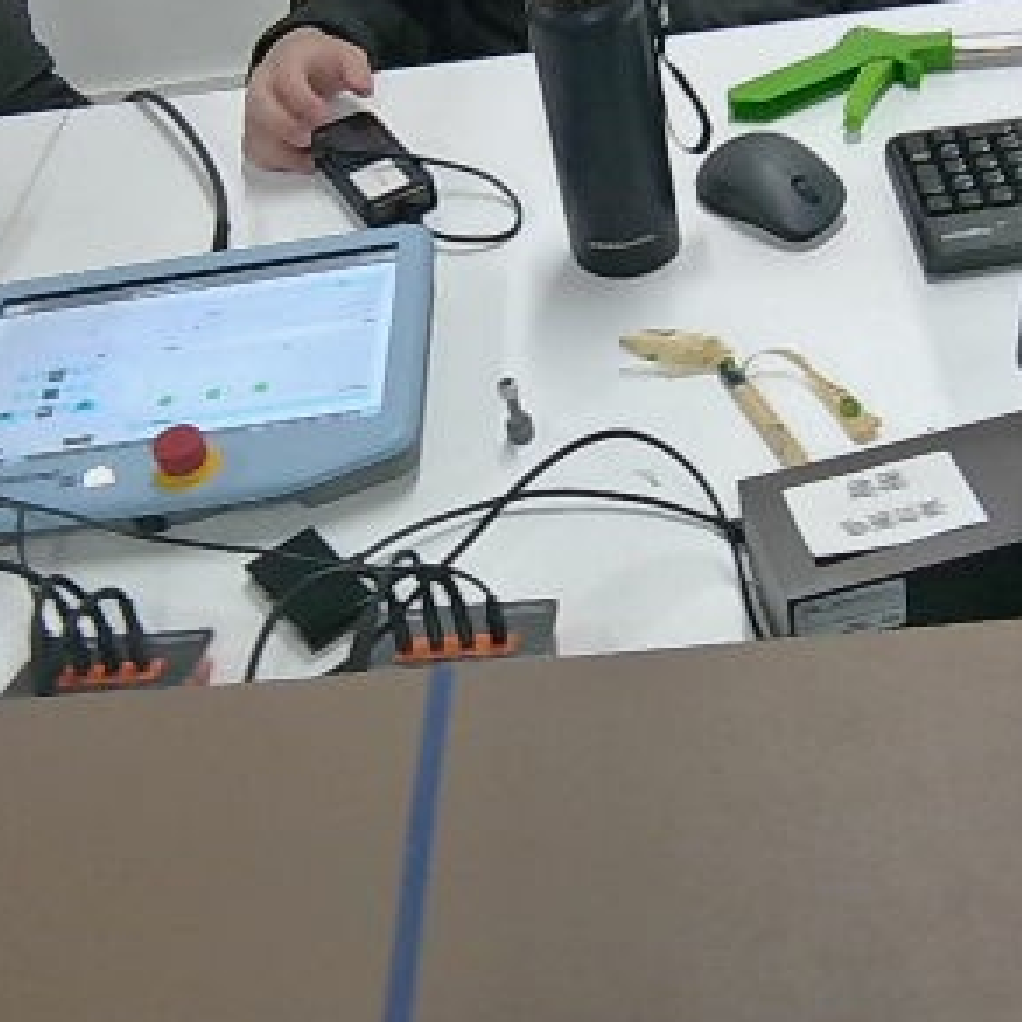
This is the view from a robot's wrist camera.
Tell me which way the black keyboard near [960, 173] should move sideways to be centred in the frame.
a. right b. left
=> b
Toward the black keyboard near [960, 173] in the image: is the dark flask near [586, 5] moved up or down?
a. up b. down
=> b
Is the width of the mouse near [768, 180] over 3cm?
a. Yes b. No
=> a
